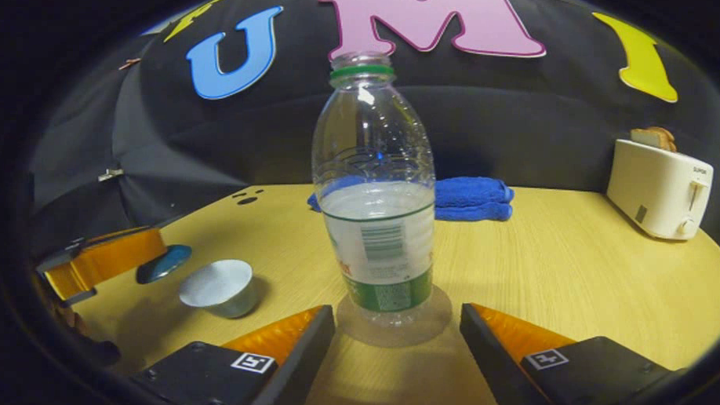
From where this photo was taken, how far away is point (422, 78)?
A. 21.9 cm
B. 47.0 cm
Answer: B.
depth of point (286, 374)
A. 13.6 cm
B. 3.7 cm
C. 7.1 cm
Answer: C.
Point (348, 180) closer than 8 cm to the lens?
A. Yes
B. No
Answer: B.
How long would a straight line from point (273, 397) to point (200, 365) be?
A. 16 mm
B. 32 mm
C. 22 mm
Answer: B.
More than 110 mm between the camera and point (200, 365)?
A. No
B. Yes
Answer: A.
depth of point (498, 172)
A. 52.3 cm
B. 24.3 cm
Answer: A.
